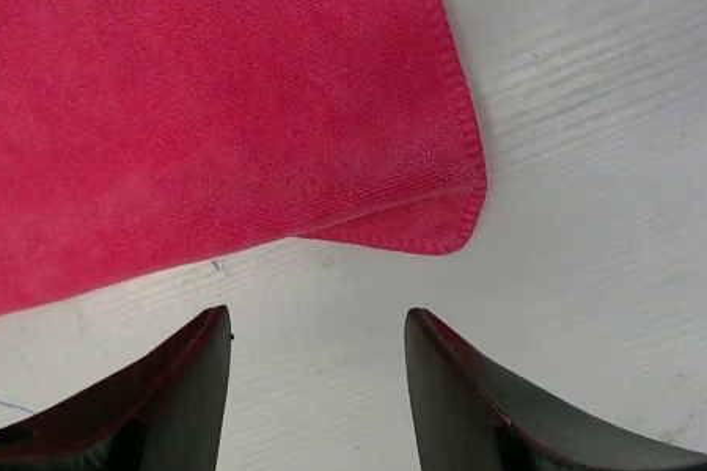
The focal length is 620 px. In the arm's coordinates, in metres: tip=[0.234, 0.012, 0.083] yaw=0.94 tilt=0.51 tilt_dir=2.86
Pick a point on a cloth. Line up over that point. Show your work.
Cloth: pixel (91, 74)
Spot straight below the gripper: (354, 225)
Offset right in the image ~ -0.091 m
Offset up in the image ~ 0.047 m
Image right, in the arm's axes = (cos(yaw), sin(yaw)) = (cos(0.94), sin(0.94)) = (0.590, 0.808)
Image up, in the arm's axes = (-sin(yaw), cos(yaw)) = (-0.808, 0.590)
Move = offset right * image right + offset up * image up = -0.091 * (0.590, 0.808) + 0.047 * (-0.808, 0.590) = (-0.092, -0.046) m
Goal = tip + move = (0.234, 0.012) + (-0.092, -0.046) = (0.142, -0.034) m
Length of the move = sqrt((-0.092)**2 + (-0.046)**2) = 0.103 m
Lined up already (within 0.02 m)? 0.103 >= 0.02, so no
